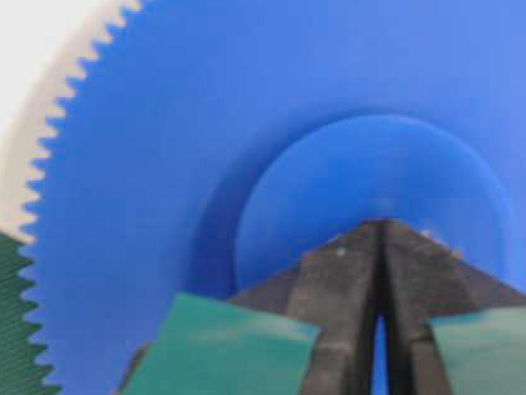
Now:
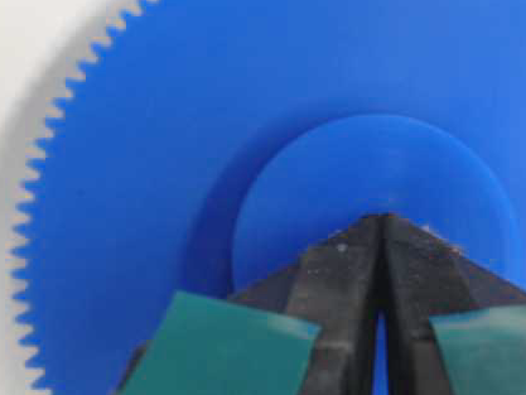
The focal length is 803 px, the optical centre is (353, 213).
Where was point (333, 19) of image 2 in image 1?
out of view
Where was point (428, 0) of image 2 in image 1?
out of view
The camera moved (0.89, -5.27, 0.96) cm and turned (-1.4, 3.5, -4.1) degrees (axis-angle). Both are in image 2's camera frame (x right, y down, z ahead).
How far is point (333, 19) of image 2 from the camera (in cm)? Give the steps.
Same point in image 1: out of view, so can't triangulate
Depth by eye: about 15.4 cm
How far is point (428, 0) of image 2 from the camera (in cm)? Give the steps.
Same point in image 1: out of view, so can't triangulate
Depth by eye: about 15.5 cm
